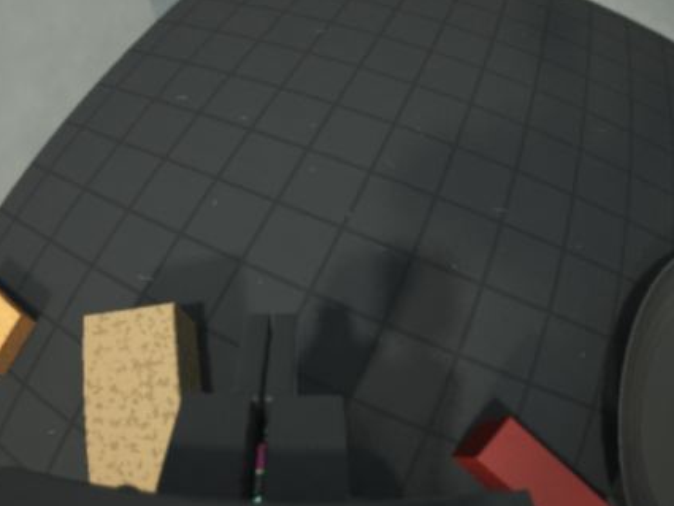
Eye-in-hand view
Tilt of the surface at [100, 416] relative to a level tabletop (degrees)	0°
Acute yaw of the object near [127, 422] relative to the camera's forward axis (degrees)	10°
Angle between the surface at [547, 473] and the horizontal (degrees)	0°
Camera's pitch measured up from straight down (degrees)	25°
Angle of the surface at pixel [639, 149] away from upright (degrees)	90°
